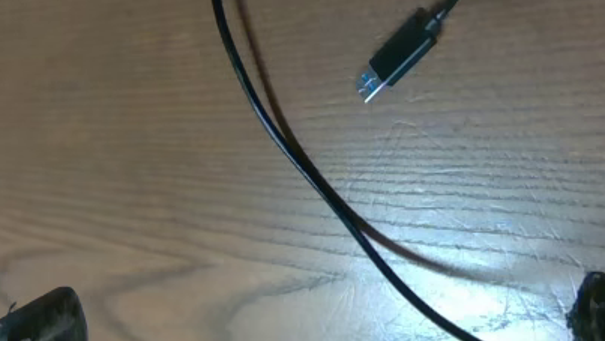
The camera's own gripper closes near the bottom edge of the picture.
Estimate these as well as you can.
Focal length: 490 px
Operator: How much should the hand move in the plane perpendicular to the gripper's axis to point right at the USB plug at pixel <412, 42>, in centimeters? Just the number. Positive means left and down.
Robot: -3.9, -3.0
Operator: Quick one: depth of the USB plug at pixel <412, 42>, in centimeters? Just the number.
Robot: 20.0
